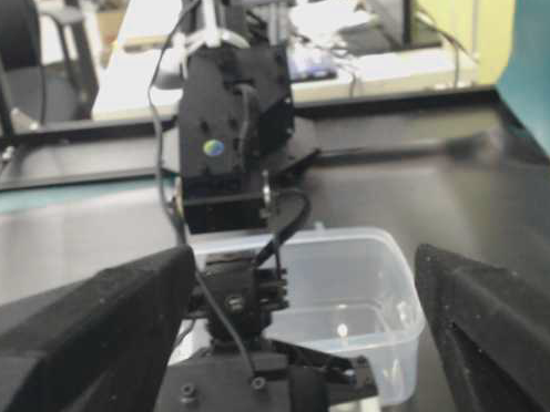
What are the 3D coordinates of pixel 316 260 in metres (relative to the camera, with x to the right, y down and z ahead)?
(0.035, 0.046, 0.608)

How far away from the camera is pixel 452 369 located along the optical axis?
0.450 feet

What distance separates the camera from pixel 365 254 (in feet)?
1.994

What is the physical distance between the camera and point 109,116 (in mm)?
1159

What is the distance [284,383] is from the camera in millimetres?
319

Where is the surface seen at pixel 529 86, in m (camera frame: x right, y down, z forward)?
(0.319, -0.149, 0.902)

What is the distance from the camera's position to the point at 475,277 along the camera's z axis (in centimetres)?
12.5

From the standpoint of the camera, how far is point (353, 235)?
60.5 centimetres

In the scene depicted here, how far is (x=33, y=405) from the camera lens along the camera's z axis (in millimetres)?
93

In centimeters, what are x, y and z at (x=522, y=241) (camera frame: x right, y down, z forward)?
(24.1, 3.5, 69.5)

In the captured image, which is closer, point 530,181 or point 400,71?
point 530,181

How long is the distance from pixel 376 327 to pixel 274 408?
305 millimetres

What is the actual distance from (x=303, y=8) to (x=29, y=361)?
1.564m

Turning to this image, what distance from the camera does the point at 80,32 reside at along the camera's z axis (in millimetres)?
1751

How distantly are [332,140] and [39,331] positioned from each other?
2.720 feet

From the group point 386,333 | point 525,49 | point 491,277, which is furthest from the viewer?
point 525,49

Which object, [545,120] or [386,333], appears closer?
[386,333]

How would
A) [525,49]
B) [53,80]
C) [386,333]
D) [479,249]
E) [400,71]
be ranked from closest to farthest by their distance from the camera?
1. [386,333]
2. [479,249]
3. [525,49]
4. [400,71]
5. [53,80]

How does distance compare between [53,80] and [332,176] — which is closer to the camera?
[332,176]

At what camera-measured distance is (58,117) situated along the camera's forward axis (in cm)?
170.9

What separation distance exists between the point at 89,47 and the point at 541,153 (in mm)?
1266

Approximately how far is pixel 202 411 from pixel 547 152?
65.5 cm

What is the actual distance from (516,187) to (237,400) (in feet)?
1.798
